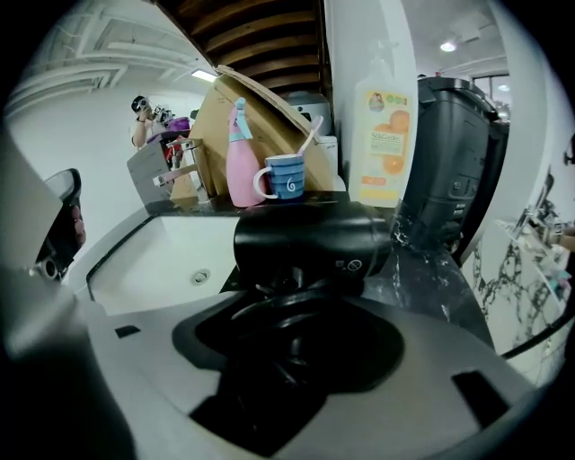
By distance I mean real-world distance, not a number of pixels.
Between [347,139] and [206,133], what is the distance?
124.1 cm

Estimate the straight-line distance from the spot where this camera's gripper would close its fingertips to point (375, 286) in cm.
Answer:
9.3

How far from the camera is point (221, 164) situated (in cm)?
31.9

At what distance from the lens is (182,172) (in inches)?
9.56

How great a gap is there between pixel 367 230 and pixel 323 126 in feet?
4.285

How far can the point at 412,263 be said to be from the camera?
0.125 metres

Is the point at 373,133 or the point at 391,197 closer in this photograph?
the point at 373,133

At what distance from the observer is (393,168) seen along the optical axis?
179 mm

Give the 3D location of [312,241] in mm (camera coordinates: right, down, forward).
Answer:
(15, 9, 86)

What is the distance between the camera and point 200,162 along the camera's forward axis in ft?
0.939

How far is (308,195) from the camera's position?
0.304 meters

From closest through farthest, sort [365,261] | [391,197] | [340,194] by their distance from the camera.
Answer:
[365,261]
[391,197]
[340,194]

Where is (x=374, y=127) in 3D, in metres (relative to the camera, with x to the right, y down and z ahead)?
(0.128, -0.149, 0.155)

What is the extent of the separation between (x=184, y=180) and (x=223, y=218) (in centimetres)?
28.3

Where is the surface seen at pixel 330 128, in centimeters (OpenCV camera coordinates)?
(38.2, -91.2, 105.8)

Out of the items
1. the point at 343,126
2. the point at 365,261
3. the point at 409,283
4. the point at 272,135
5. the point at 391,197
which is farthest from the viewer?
the point at 343,126

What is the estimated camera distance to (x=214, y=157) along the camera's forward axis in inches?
12.07

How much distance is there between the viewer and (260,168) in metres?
0.282

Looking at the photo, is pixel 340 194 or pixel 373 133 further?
pixel 340 194

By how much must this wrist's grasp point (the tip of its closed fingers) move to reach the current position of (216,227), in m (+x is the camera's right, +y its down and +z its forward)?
(-0.129, -0.051, 0.132)

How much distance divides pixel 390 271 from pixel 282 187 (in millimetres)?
209

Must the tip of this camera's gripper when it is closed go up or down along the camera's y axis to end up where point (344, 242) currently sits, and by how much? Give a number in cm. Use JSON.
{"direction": "up", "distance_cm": 4.3}

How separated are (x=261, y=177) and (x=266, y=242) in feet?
0.691

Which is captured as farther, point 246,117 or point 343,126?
point 343,126

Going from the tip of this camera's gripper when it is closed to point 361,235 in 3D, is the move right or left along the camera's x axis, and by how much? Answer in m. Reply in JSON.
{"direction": "right", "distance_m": 0.056}

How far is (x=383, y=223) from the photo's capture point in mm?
101

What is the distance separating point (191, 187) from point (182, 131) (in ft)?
1.411
